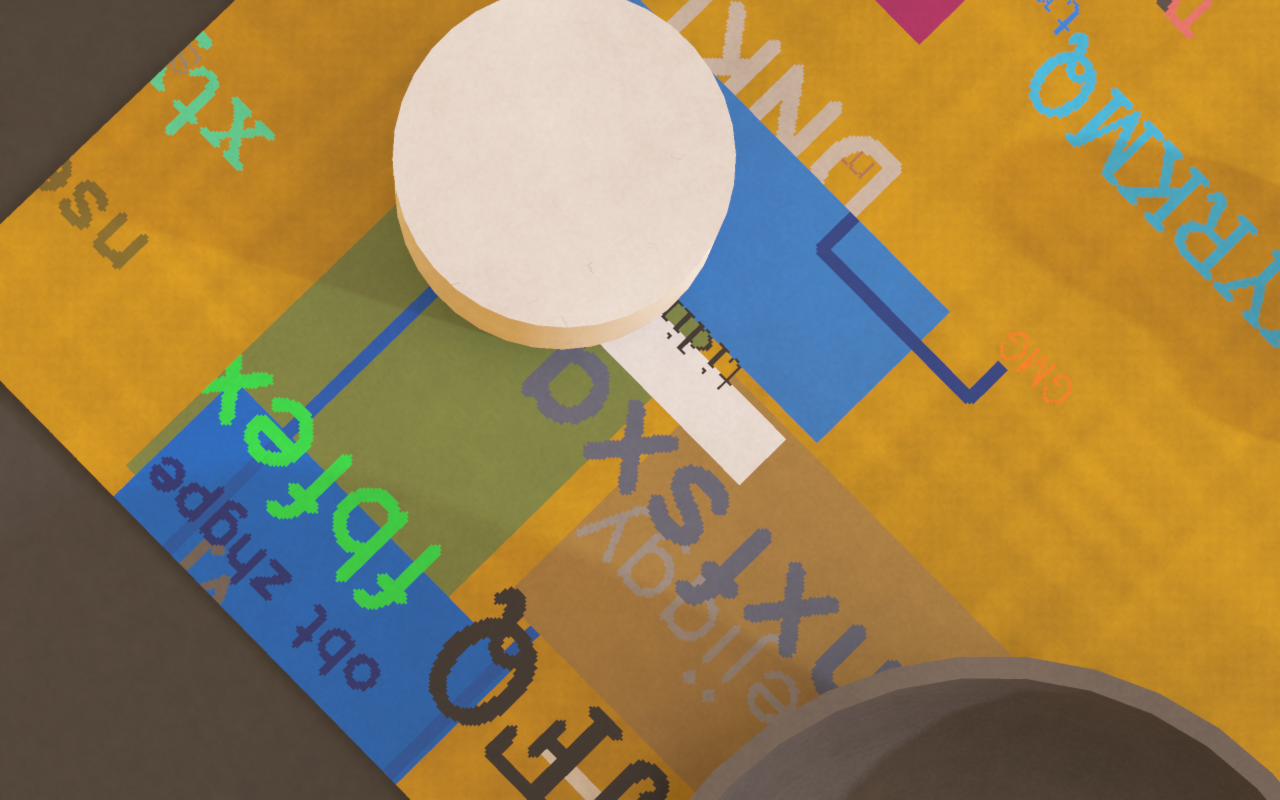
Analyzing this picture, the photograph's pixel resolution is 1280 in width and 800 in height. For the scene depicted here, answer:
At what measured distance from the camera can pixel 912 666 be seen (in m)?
0.62

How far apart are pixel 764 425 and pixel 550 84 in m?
0.06

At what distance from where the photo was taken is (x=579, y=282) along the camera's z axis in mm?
637

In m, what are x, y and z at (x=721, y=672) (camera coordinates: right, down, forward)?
(0.012, 0.040, 0.660)

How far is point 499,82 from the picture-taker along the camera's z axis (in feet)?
2.10

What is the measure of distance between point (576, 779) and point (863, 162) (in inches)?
3.95

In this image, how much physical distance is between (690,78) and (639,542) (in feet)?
0.23

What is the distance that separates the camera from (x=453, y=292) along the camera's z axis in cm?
64.3

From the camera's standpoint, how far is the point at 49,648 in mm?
658

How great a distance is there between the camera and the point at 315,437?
661 mm

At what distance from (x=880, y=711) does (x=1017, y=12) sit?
11.1cm

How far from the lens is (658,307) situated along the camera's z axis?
650 millimetres

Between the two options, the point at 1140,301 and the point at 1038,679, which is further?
the point at 1140,301

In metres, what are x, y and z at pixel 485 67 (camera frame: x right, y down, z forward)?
(-0.022, -0.047, 0.640)

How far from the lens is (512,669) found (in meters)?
0.66

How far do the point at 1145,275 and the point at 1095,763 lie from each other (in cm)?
7.5

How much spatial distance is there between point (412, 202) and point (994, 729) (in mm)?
111

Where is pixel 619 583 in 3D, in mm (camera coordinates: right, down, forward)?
(-3, 27, 661)

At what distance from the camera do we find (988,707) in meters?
0.64
